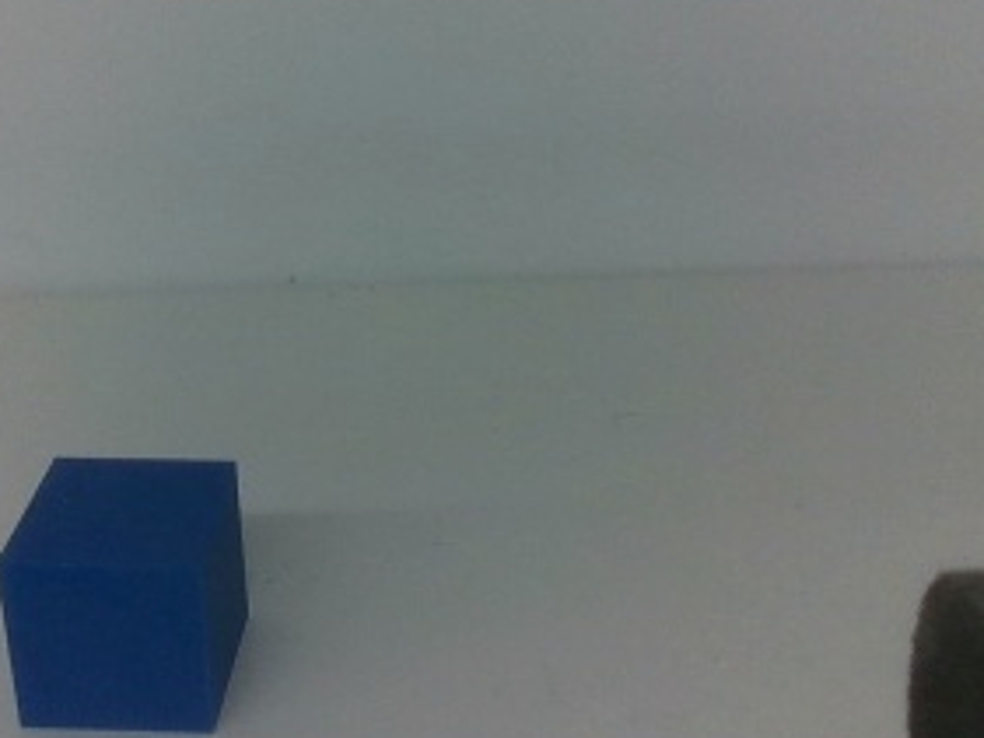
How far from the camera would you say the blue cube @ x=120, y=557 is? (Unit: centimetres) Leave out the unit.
38.4

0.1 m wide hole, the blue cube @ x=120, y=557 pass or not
yes

